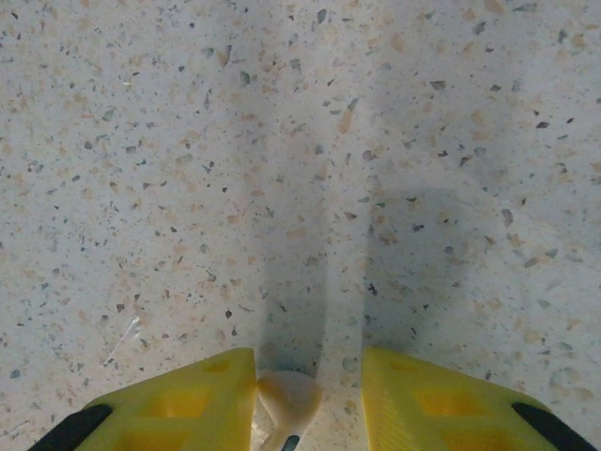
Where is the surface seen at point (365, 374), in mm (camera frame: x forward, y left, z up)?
(87, -15, -34)

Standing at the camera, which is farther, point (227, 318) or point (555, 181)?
point (227, 318)

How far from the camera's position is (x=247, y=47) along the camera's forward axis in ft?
0.34

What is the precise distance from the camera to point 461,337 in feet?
0.29

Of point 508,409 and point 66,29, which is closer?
point 508,409

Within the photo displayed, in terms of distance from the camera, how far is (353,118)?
9.5 centimetres

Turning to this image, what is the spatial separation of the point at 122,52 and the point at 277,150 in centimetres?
6.1

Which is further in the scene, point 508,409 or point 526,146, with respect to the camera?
point 526,146

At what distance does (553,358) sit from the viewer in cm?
8.4

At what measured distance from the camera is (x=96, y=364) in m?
0.12

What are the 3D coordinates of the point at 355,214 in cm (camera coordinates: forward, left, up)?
(9.5, -1.4, 0.4)

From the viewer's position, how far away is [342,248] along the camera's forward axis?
9.6 cm

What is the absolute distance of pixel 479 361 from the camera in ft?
0.29

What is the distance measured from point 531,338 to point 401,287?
0.03 meters

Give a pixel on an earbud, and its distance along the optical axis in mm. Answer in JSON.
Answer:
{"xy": [289, 395], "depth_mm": 91}

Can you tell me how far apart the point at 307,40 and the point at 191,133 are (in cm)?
4.2

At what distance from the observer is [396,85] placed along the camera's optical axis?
0.09 m

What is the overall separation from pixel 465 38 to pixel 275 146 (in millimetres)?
54
